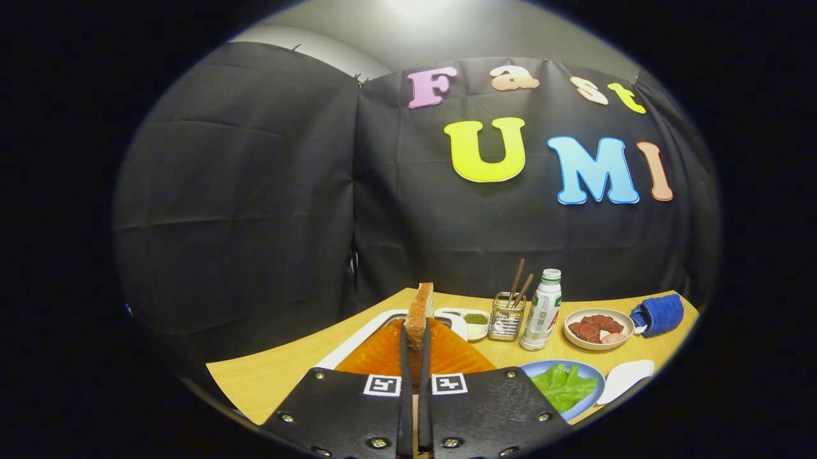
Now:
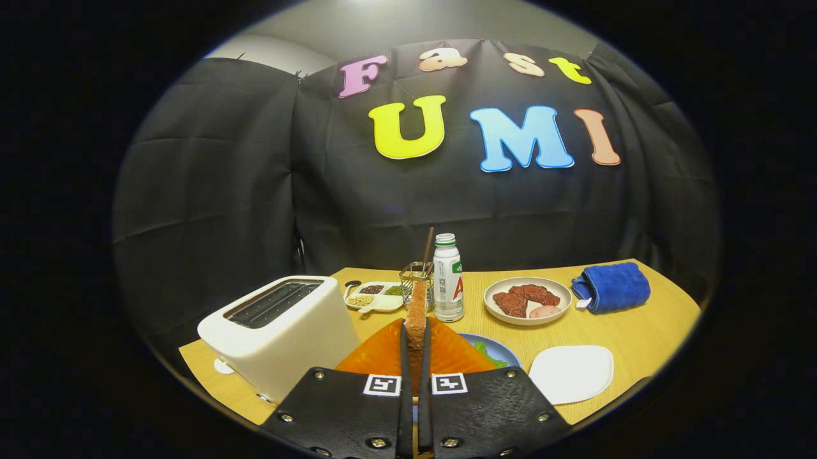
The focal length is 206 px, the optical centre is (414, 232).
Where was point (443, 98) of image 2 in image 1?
[522, 122]
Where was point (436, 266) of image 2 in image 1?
[541, 300]
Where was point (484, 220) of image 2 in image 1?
[557, 251]
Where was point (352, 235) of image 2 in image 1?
[420, 256]
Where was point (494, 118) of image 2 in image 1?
[571, 148]
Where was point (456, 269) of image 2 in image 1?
[557, 303]
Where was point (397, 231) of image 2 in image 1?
[471, 256]
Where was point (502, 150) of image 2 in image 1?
[578, 182]
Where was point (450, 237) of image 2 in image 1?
[556, 274]
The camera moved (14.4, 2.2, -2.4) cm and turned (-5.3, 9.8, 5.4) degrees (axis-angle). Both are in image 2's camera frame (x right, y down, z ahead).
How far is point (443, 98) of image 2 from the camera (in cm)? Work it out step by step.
Match in image 1: (522, 122)
Lens distortion: too large to triangulate
Depth ≈ 63.8 cm
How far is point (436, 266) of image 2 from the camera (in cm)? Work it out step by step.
Match in image 1: (541, 300)
Lens distortion: too large to triangulate
Depth ≈ 37.0 cm
